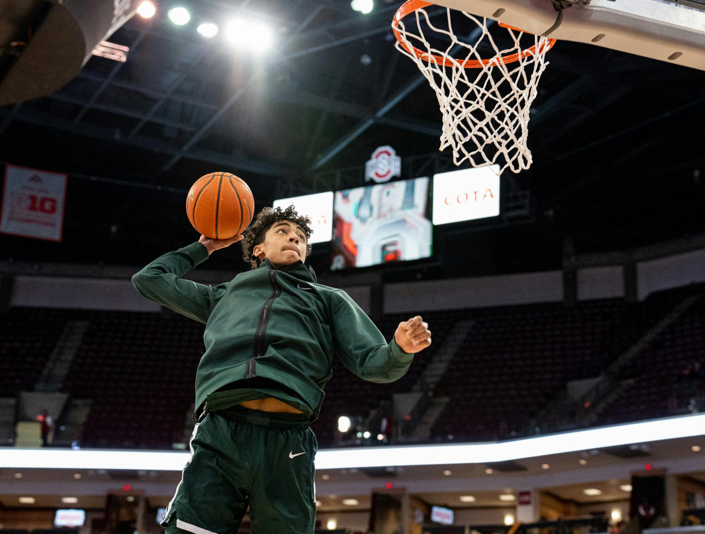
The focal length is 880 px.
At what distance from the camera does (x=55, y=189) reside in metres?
16.1

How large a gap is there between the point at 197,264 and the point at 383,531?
14.3 m

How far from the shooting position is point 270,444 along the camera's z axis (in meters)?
2.26

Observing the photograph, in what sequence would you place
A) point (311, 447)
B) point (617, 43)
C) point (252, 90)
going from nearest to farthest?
point (311, 447) < point (617, 43) < point (252, 90)

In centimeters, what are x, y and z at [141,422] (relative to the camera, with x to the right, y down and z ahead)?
(-393, 289, 1630)

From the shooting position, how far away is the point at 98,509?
59.5 feet

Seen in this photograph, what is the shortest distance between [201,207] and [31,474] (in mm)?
14724

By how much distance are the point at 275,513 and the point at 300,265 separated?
749 millimetres

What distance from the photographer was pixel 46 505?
18.4 meters

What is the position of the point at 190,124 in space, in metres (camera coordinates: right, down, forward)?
(-2.96, -2.60, 16.05)

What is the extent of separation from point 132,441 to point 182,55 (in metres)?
6.91

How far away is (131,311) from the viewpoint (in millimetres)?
19750

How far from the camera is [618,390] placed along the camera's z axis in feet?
47.9

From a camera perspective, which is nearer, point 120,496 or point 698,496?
point 698,496

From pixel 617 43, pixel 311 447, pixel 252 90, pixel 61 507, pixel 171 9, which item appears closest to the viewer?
pixel 311 447

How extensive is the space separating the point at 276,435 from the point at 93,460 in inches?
553

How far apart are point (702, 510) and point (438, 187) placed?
6658mm

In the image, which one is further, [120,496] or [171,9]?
[120,496]

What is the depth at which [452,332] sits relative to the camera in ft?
60.5

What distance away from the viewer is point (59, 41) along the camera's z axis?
2.30 metres

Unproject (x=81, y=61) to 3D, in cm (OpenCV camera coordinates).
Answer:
(-73, -55, 235)

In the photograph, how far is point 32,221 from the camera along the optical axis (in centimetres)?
1593

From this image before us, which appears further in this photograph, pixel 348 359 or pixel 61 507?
pixel 61 507
